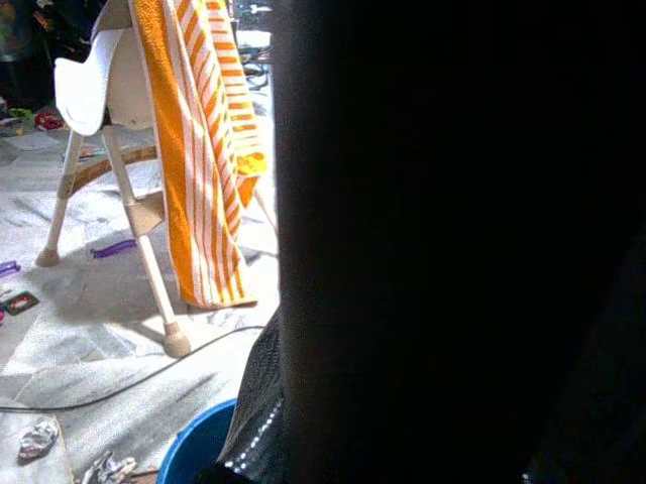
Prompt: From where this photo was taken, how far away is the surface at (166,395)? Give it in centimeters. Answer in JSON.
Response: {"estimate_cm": 95.5}

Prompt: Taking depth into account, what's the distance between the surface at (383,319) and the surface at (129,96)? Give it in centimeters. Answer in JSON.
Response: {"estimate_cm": 104.1}

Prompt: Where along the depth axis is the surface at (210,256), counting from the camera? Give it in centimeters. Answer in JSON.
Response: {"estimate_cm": 114.4}

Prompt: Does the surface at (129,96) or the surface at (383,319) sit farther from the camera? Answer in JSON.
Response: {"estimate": "surface at (129,96)"}

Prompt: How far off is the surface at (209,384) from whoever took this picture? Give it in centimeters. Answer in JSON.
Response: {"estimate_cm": 98.6}

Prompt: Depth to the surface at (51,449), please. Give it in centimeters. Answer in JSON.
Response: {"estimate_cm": 83.5}

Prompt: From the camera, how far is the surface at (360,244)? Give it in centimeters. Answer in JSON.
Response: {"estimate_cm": 6.1}

